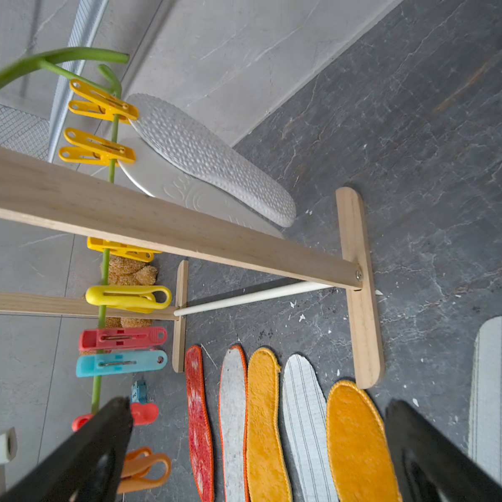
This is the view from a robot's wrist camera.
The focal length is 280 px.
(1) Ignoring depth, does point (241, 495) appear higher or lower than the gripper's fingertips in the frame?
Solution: Lower
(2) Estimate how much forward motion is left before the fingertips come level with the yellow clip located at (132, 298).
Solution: 11.0 centimeters
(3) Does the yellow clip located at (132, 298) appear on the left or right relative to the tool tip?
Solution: Left
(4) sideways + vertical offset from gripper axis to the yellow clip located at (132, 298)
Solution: 9.8 centimeters to the left, 3.5 centimeters down
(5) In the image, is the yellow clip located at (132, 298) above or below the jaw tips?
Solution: Above
